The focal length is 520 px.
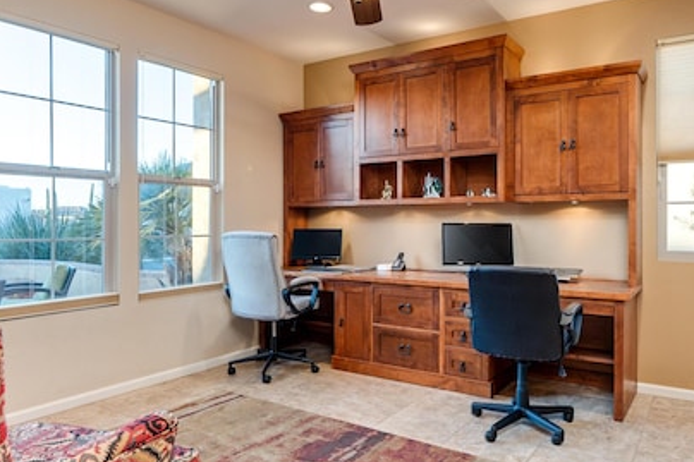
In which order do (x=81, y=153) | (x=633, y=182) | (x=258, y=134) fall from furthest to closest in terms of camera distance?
(x=258, y=134) > (x=81, y=153) > (x=633, y=182)

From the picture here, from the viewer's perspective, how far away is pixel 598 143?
10.8 feet

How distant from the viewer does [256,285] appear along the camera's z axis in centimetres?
409

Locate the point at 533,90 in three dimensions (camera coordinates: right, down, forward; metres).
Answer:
(1.34, -1.01, 3.55)

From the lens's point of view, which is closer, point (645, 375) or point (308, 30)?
point (645, 375)

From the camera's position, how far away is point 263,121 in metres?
4.94

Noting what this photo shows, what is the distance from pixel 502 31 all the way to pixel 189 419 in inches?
140

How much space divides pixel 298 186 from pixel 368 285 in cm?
147

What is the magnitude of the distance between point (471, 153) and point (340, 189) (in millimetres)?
1380

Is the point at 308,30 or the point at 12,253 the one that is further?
the point at 308,30

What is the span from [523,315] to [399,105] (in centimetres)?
214

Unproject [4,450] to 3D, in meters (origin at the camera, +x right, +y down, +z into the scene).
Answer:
(-0.71, 0.46, 1.20)

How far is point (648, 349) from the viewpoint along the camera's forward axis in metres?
3.37

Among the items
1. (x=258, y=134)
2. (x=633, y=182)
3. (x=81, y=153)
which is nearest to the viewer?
(x=633, y=182)

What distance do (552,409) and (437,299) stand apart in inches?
42.1

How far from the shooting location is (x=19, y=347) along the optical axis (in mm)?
3371

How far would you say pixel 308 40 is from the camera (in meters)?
4.60

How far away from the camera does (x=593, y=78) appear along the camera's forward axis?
129 inches

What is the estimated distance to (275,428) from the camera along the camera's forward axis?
10.2ft

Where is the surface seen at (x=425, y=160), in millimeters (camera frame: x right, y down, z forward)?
(665, -588, 4248)

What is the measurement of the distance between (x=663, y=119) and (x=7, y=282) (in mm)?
4319

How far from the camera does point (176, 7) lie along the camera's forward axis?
3992 mm

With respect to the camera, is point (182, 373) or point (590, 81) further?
point (182, 373)
